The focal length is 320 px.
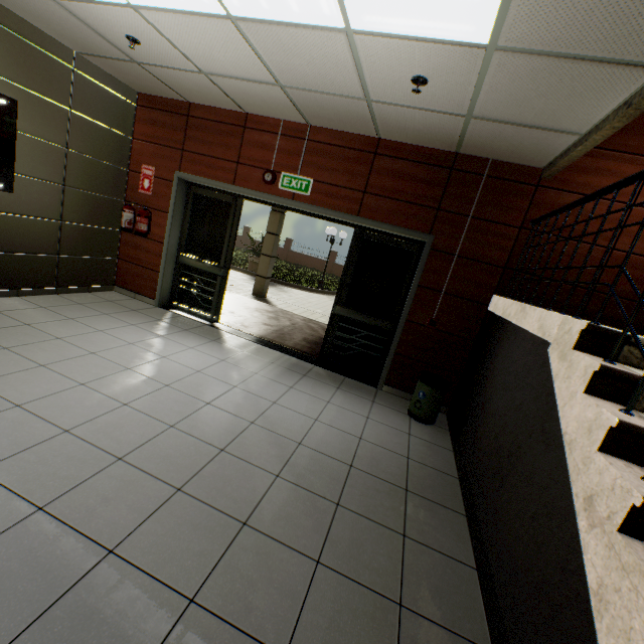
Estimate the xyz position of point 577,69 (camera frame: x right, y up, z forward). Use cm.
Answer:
(168, 166, 212)

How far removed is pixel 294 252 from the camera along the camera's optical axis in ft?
98.1

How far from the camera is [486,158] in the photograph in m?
3.94

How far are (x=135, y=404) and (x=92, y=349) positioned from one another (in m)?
1.23

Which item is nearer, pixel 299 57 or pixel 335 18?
pixel 335 18

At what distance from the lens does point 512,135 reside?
3.19 metres

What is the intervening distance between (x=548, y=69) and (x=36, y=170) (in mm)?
5657

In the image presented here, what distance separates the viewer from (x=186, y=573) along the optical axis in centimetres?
166

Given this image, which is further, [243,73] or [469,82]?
[243,73]

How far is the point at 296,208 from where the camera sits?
4.91m

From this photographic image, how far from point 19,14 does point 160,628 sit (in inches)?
230

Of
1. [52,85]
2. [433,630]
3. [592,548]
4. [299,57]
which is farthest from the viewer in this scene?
[52,85]

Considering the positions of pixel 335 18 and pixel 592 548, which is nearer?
pixel 592 548

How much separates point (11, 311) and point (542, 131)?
6.18 m

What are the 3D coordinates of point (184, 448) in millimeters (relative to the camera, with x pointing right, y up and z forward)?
(-1073, -987, 2516)

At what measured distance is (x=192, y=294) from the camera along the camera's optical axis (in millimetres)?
5730

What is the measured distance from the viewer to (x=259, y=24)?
8.42ft

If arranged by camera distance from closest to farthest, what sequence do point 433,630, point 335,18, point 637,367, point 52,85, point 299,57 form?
point 433,630
point 637,367
point 335,18
point 299,57
point 52,85

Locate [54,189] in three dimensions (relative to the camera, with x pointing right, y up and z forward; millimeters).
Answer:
(-3717, 1841, 4480)

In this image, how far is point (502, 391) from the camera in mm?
3029

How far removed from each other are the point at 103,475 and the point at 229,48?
3.75 metres

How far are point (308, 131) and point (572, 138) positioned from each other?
3080 mm

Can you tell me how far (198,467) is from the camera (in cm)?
237
